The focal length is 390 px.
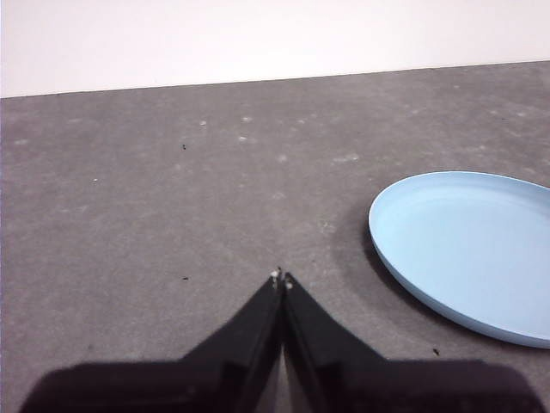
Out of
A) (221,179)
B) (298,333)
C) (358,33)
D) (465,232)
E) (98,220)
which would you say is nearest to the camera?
(298,333)

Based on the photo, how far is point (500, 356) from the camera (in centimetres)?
24.4

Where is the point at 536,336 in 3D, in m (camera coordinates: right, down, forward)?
(0.145, 0.074, 0.222)

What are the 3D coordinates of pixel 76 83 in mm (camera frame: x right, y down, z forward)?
(-366, -222, 701)

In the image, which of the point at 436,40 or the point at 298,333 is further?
the point at 436,40

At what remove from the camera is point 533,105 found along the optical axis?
63.6 centimetres

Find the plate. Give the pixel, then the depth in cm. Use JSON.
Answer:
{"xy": [468, 249], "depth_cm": 32.3}

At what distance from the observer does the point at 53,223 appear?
0.364 meters

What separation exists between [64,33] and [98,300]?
0.568 metres

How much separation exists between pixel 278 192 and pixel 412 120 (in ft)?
0.933

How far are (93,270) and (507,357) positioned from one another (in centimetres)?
30.0

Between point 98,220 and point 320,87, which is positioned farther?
point 320,87

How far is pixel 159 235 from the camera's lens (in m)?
0.348

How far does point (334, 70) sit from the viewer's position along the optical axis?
2.602ft

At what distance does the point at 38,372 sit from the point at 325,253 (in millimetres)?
214

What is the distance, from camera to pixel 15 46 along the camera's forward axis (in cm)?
65.2

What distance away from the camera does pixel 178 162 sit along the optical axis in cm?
47.0

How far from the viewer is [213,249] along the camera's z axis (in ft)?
1.090
